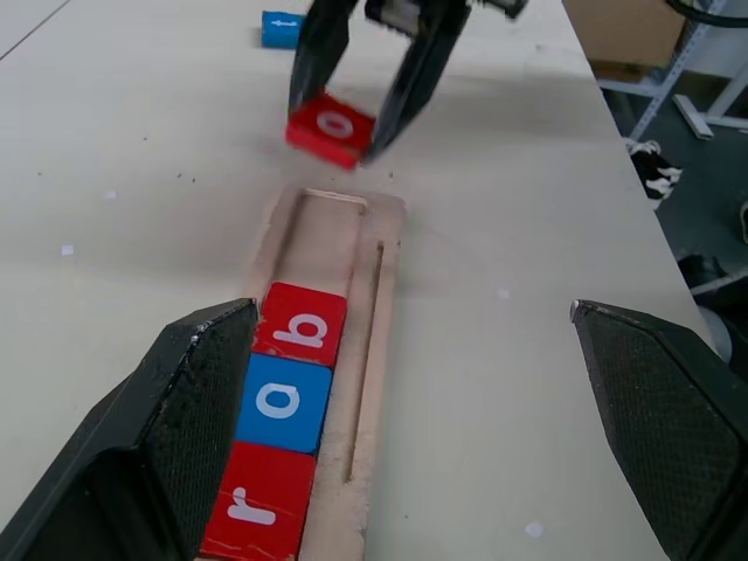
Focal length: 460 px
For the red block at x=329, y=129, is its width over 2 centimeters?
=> Yep
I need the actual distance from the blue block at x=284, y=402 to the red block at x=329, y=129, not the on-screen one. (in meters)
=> 0.11
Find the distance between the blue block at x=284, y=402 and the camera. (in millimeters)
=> 151
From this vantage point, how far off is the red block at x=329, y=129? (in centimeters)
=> 18
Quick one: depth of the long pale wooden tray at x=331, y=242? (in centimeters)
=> 20
